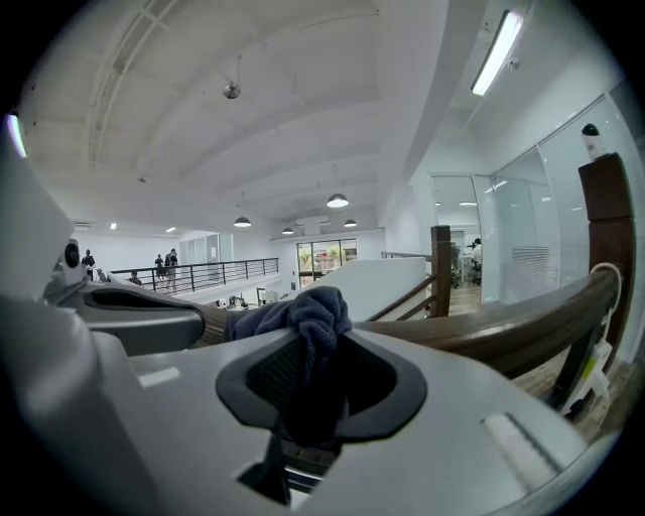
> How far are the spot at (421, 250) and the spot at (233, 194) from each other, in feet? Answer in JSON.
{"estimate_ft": 18.8}
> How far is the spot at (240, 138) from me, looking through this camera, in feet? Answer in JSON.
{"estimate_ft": 8.2}
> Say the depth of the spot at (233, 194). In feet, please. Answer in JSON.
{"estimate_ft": 15.3}
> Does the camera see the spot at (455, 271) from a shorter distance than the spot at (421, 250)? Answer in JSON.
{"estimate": false}
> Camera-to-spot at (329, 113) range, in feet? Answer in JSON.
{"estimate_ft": 7.1}
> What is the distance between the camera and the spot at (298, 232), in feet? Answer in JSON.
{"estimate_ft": 23.0}
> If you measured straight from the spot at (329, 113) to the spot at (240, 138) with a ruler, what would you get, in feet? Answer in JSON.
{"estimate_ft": 6.2}
